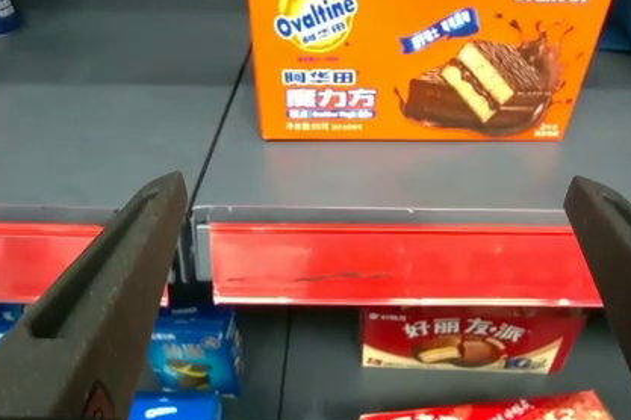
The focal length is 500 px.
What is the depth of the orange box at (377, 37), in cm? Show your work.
Physical size ≈ 18.3 cm
Edges: (251, 37), (596, 37)
Apparent size = 596 − 251 = 345 px
Depth = focal length × physical size / apparent size = 500 × 18.3 / 345 = 26.5 cm
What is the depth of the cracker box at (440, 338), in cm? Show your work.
Physical size ≈ 25.9 cm
Edges: (361, 337), (573, 341)
Apparent size = √((573 − 361)² + (341 − 337)²) = 212 px
Depth = focal length × physical size / apparent size = 500 × 25.9 / 212 = 61.1 cm
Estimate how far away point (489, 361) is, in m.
0.629
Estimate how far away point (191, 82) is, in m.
0.358
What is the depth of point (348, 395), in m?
0.611
